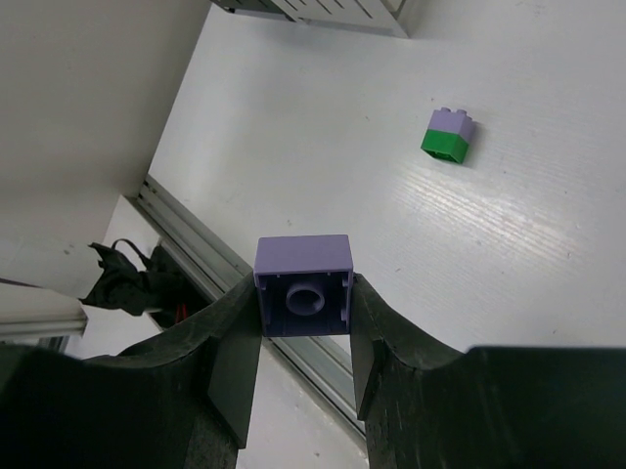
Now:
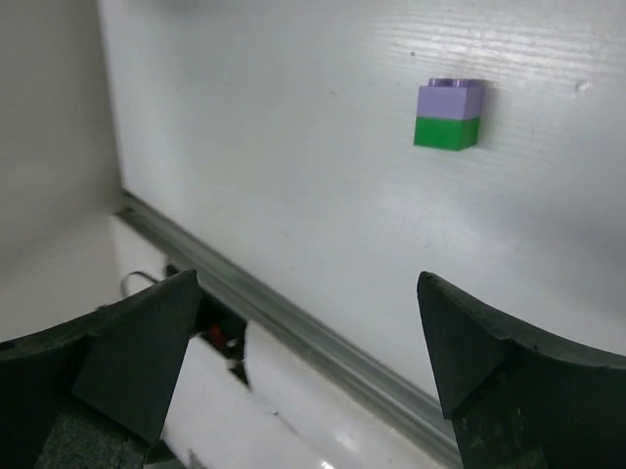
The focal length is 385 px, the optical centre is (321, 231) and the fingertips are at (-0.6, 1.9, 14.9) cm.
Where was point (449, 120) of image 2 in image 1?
[449, 133]
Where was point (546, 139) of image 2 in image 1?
[510, 164]
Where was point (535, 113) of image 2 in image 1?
[505, 146]
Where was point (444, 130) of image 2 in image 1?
[444, 138]
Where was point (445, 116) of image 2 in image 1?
[447, 130]
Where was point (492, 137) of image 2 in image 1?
[474, 159]
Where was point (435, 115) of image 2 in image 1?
[440, 129]
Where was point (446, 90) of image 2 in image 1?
[451, 114]
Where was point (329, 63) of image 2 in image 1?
[370, 96]
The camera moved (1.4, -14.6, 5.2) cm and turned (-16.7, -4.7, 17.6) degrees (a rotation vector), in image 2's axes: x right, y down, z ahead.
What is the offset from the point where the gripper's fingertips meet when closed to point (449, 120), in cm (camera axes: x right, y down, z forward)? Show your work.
Same point in image 1: (449, 133)
Lens distortion: small
With the camera's turn undone = (449, 133) rotated by (16.7, 4.7, -17.6) degrees = (445, -52)
Parallax in y = -52 − 120 = -172 px
Pixels from centre = -52 − 231 = -283 px
Depth = (focal length × move down − pixels from centre × move ahead) / parallax = (385 × (-14.6) − (-283) × 5.2) / (-172) = (-5621 − (-1471.6)) / (-172) = -4149.4 / (-172) = 24.1 cm
Right of the camera = (x − centre x) × depth / focal length = (449 − 321) × 24.1 / 385 = 8.0 cm
Down from the camera = (y − centre y) × depth / focal length = (120 − 231) × 24.1 / 385 = -6.9 cm
From the fingertips = (right, down, depth) − fingertips = (8.0, -6.9, 24.1) − (-0.6, 1.9, 14.9) = (8.6, -8.8, 9.2) cm
Between the fingers? no
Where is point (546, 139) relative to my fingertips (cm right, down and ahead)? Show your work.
Same point in image 1: (510, 164)
Lens distortion: small
With the camera's turn undone = (510, 164) rotated by (16.7, 4.7, -17.6) degrees = (525, -39)
Parallax in y = -39 − 139 = -178 px
Pixels from centre = -39 − 231 = -270 px
Depth = (focal length × move down − pixels from centre × move ahead) / parallax = (385 × (-14.6) − (-270) × 5.2) / (-178) = (-5621 − (-1404)) / (-178) = -4217 / (-178) = 23.7 cm
Right of the camera ≈ 14.0 cm
Down from the camera ≈ -5.8 cm
From the fingertips = (right, down, depth) − fingertips = (14.0, -5.8, 23.7) − (-0.6, 1.9, 14.9) = (14.6, -7.7, 8.8) cm
Between the fingers? no
